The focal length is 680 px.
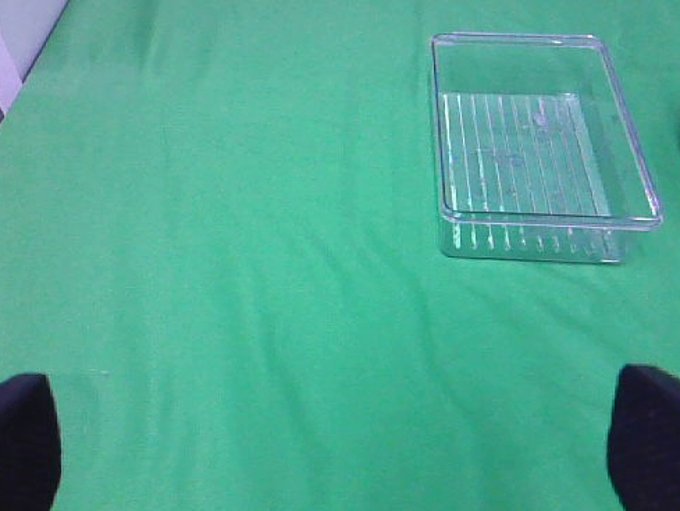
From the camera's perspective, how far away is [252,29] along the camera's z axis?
620 millimetres

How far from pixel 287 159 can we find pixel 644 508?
0.427 meters

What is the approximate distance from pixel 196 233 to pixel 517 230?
8.56 inches

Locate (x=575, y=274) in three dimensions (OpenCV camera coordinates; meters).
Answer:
(0.153, 0.013, 0.452)

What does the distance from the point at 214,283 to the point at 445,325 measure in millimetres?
149

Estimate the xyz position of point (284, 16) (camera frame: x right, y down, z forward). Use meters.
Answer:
(-0.052, -0.222, 0.633)

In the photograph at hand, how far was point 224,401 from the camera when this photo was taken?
39.2 cm

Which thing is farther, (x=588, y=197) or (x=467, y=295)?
(x=588, y=197)

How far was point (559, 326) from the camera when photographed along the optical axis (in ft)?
1.402

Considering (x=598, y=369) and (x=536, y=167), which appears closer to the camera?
(x=598, y=369)

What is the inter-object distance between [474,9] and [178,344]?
1.415ft

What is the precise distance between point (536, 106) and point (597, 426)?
275 mm

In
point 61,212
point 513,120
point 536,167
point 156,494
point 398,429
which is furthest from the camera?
point 513,120

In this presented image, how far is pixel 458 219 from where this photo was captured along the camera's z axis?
438mm

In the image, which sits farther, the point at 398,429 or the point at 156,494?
the point at 398,429

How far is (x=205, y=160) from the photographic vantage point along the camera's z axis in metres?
0.513

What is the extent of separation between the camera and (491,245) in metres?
0.463

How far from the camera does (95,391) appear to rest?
15.54 inches

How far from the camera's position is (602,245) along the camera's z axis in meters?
0.459

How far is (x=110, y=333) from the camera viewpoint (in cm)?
41.8

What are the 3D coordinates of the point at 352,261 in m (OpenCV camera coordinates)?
(0.008, 0.004, 0.456)

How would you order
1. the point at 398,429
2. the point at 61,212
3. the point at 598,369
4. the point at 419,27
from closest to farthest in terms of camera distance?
1. the point at 398,429
2. the point at 598,369
3. the point at 61,212
4. the point at 419,27

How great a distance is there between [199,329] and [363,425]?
117 mm
